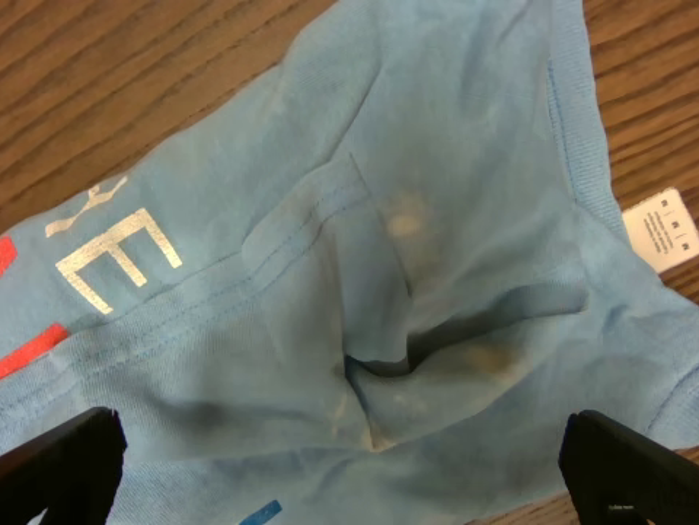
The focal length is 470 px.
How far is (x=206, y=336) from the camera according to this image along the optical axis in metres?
0.152

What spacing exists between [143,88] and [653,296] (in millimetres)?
196

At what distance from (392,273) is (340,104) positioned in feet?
0.187

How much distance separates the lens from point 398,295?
0.526 ft

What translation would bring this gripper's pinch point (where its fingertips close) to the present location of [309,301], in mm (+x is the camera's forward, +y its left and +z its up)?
(58, 11, 22)

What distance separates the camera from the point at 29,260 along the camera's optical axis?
0.471 feet

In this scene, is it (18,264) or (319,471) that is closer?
(18,264)

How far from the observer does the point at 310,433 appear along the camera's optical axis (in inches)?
6.28

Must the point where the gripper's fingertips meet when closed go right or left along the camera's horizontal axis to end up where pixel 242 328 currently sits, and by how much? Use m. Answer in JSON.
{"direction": "left", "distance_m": 0.033}

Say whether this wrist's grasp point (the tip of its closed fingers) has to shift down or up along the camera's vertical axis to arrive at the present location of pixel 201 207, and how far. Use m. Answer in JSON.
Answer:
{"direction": "up", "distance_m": 0.051}

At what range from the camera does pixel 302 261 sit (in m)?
0.151

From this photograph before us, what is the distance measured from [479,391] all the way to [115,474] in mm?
106

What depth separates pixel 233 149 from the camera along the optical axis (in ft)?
0.463

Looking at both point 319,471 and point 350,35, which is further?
point 319,471

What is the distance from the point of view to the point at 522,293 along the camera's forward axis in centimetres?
15.9

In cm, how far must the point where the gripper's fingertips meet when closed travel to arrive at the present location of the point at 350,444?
7.3

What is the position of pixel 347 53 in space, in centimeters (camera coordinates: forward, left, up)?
(14.4, 0.1, 6.4)

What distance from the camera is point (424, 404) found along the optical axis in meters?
0.156

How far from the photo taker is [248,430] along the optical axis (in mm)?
157

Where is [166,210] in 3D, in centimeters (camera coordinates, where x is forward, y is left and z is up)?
(14.5, 5.7, 1.6)

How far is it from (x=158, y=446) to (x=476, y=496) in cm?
11.3

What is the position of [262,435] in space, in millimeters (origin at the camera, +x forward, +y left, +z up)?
(158, 29, -58)

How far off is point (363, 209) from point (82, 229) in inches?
3.47

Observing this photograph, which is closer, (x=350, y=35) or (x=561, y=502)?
(x=350, y=35)

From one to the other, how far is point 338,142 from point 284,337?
0.213 feet
